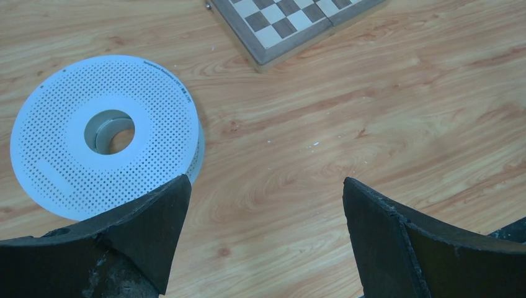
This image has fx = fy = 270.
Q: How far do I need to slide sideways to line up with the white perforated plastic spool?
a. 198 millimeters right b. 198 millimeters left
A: b. 198 millimeters left
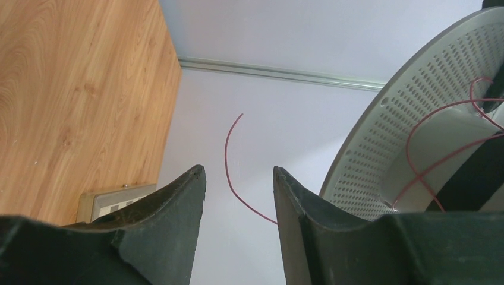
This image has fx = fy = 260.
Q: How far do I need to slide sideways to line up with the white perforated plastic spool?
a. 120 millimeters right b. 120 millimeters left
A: a. 120 millimeters right
